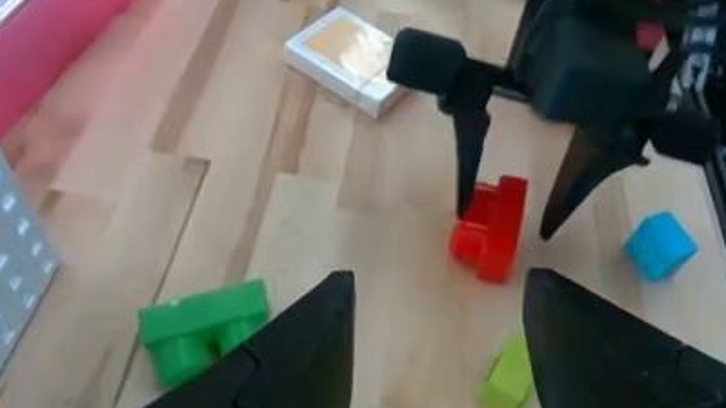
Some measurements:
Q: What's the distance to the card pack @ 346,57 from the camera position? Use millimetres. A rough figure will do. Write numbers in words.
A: Four hundred forty-six millimetres.
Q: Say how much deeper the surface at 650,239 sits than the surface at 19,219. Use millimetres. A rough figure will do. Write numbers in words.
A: Eighty millimetres.
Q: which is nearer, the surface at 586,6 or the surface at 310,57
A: The surface at 586,6.
